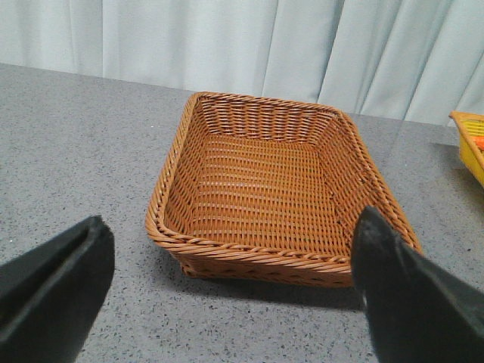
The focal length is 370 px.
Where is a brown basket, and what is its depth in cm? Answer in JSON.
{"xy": [268, 181], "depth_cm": 48.7}
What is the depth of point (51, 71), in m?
0.734
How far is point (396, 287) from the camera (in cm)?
8.3
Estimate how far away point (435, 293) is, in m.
0.072
